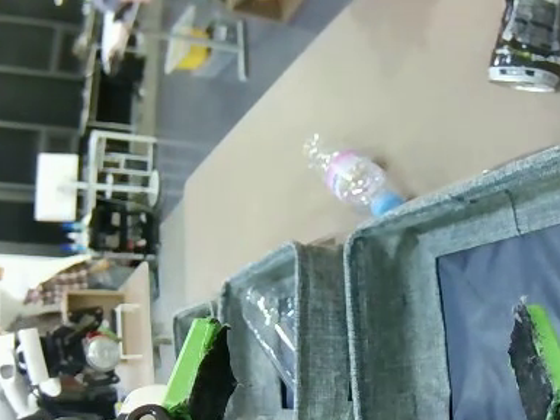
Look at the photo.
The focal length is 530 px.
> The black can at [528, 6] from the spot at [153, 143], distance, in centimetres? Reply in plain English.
As the crow flies, the black can at [528, 6] to the spot at [153, 143] is 569.8 cm.
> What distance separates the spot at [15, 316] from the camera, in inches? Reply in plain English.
From where the picture was taken, the spot at [15, 316] is about 169.5 in away.
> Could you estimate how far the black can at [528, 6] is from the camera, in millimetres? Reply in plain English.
Along the camera's viewing axis, the black can at [528, 6] is 348 mm out.
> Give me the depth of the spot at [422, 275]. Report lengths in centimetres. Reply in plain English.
Measured from the camera, the spot at [422, 275] is 49.1 cm away.
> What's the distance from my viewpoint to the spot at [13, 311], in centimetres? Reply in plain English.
The distance between the lens and the spot at [13, 311] is 431.6 cm.
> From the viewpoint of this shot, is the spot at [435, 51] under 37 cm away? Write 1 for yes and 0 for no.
0
